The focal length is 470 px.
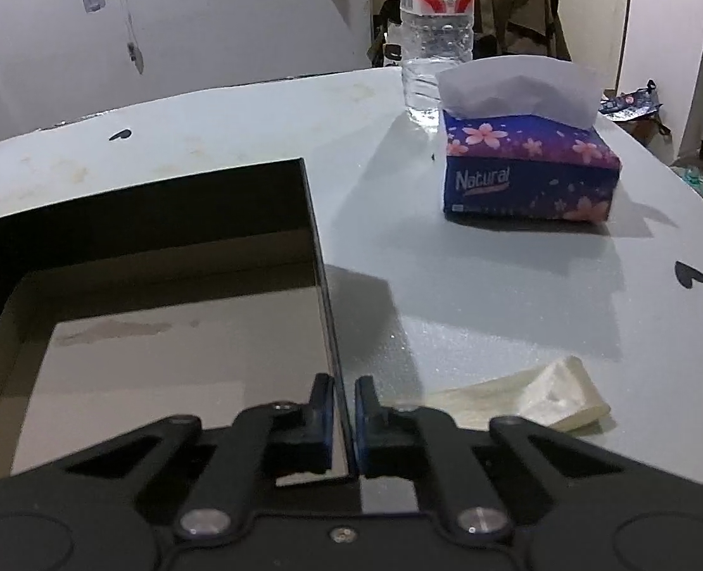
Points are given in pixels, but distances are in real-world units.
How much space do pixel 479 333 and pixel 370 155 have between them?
20.2 centimetres

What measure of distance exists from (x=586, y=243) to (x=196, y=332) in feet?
0.800

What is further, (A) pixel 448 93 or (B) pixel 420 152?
(B) pixel 420 152

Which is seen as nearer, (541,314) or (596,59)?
(541,314)

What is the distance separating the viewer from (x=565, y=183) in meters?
0.270

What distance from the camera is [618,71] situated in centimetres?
149.8

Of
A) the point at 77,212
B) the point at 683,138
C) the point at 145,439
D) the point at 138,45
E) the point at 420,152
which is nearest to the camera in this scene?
the point at 145,439

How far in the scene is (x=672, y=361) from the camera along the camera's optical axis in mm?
205

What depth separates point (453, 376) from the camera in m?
0.214

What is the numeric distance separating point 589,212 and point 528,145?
0.063 meters

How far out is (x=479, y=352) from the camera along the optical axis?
0.222m

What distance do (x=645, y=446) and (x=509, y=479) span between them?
0.150 metres

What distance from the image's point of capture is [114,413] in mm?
203

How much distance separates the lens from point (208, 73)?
1020mm

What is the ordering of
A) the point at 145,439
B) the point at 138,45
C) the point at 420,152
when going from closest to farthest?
the point at 145,439, the point at 420,152, the point at 138,45

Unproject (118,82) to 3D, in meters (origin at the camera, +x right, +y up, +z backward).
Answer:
(-0.579, 0.498, -0.987)

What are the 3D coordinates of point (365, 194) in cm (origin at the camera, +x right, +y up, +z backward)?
(1.0, 6.5, -33.2)

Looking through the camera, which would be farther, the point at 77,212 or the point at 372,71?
the point at 372,71

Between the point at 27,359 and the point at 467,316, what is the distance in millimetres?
252

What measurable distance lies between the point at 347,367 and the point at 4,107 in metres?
1.286

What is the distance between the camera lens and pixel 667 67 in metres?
1.219

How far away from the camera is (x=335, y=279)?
0.880 ft

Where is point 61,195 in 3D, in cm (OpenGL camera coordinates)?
(-26.9, 8.1, -37.1)
